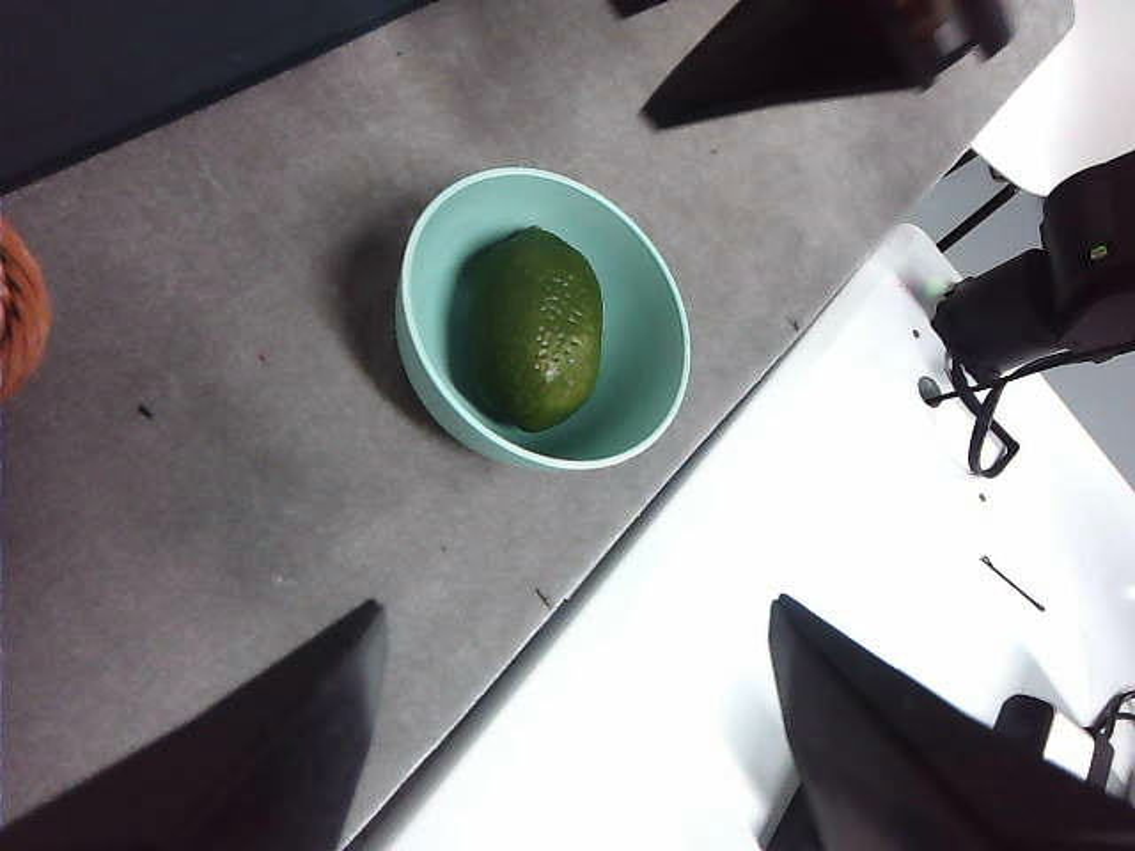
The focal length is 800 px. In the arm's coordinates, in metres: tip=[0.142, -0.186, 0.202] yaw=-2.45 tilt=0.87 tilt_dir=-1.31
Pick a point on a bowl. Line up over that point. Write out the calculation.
Bowl: at (430, 302)
Where the gripper would land: (344, 706)
Error right in the picture ≈ 0.013 m
Error up in the picture ≈ 0.155 m
Picture right, in the arm's axes = (cos(yaw), sin(yaw)) = (cos(-2.45), sin(-2.45)) = (-0.770, -0.638)
Picture up, in the arm's axes = (-sin(yaw), cos(yaw)) = (0.638, -0.770)
Move = error right * picture right + error up * picture up = 0.013 * (-0.770, -0.638) + 0.155 * (0.638, -0.770) = (0.089, -0.128) m
New position = tip + move = (0.142, -0.186) + (0.089, -0.128) = (0.231, -0.314) m
Length of the move = sqrt(0.089^2 + (-0.128)^2) = 0.156 m
Already lined up (within 0.02 m)? 0.156 >= 0.02, so no
